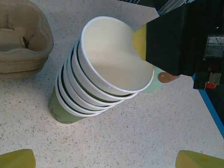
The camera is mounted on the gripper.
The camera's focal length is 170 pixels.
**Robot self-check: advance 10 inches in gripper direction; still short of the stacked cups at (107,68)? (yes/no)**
no

